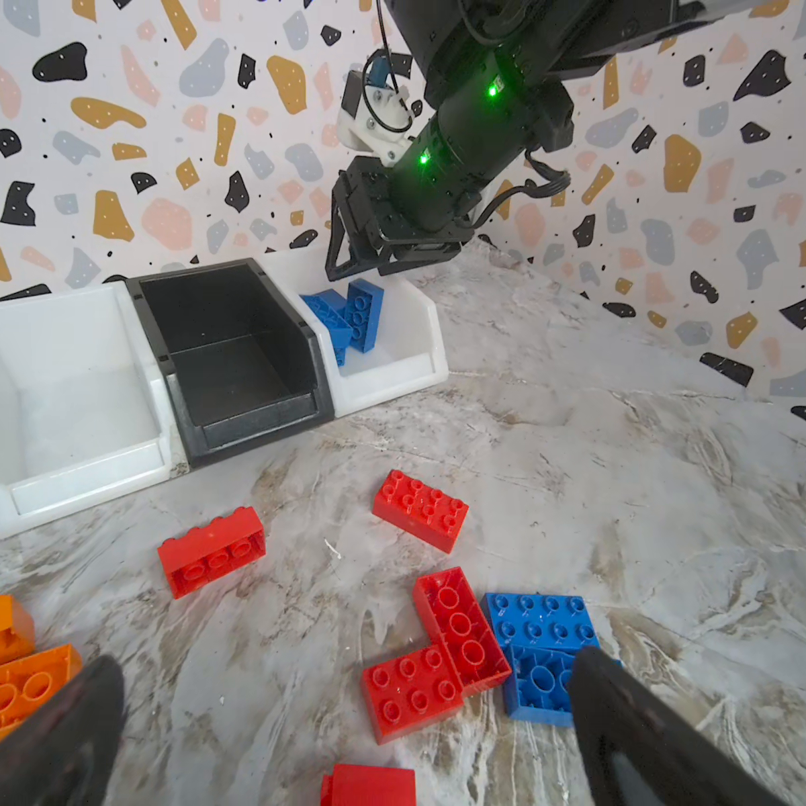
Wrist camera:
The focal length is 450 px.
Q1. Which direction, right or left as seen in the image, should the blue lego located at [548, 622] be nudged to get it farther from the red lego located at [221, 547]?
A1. Right.

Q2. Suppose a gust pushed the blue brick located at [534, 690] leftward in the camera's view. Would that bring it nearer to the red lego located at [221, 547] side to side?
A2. Yes.

